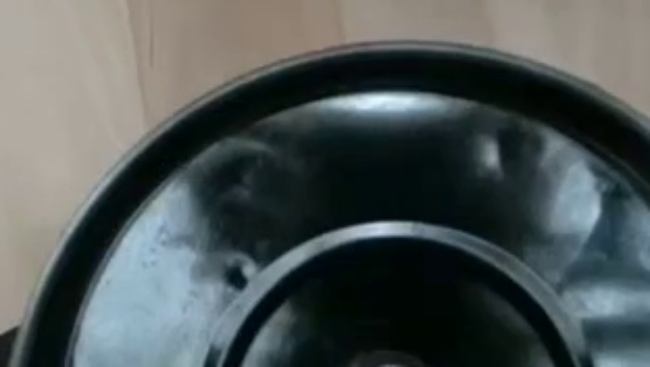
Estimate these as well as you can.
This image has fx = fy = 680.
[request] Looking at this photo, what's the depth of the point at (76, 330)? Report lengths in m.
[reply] 0.075 metres
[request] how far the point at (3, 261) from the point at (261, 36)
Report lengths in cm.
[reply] 7.7 centimetres
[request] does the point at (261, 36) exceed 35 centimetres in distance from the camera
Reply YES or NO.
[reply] NO
